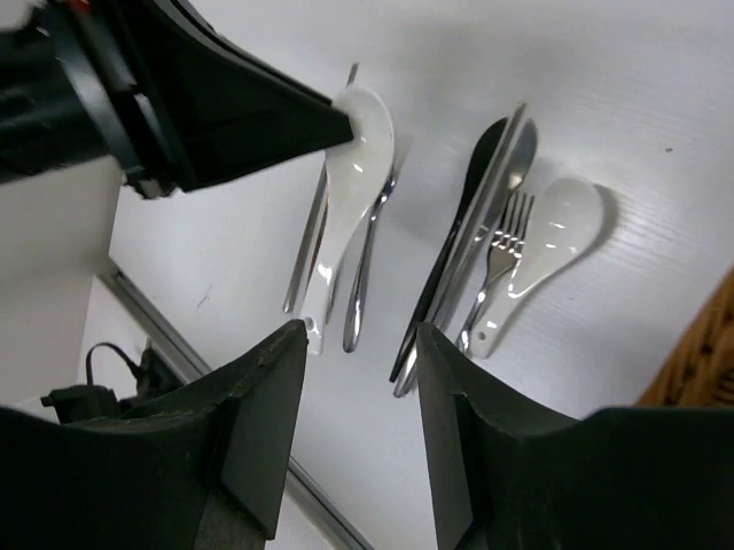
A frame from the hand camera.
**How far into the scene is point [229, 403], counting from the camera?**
81 millimeters

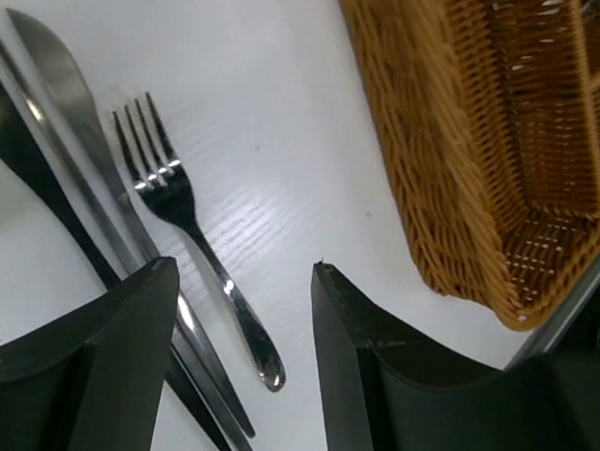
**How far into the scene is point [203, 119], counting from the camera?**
224 millimeters

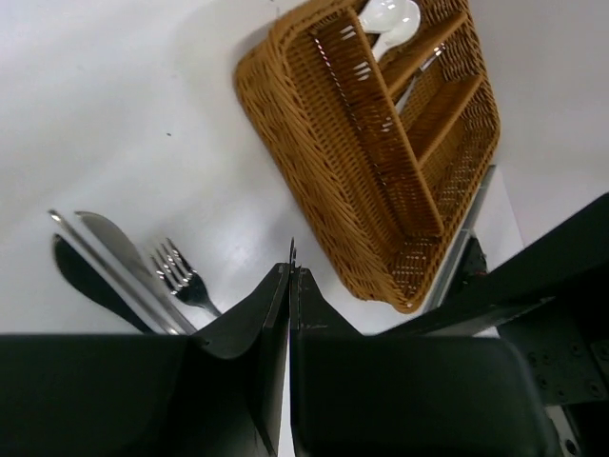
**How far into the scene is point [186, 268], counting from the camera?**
268 millimeters

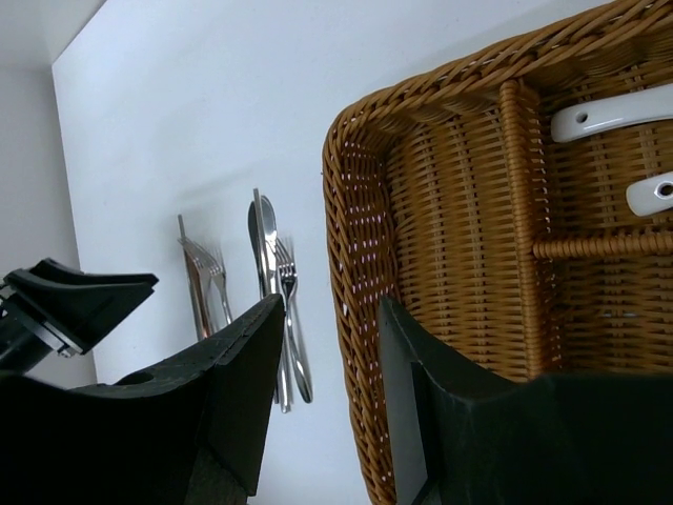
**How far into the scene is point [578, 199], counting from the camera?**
237 millimeters

